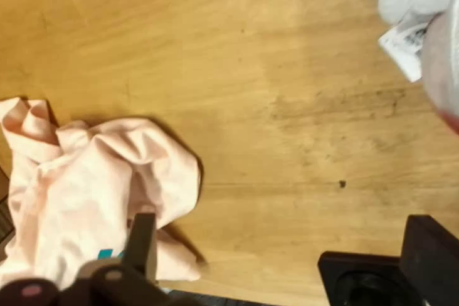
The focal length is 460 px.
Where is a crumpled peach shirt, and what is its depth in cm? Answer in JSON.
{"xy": [92, 189], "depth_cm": 36.6}
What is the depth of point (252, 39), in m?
0.289
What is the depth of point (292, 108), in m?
0.307
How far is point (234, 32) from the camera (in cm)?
29.2
